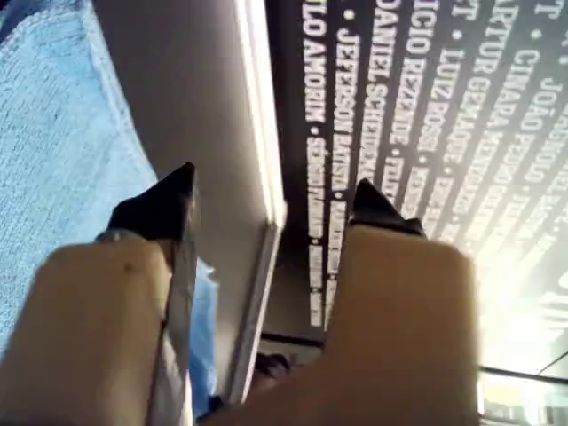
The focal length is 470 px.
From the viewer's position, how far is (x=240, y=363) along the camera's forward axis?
746 millimetres
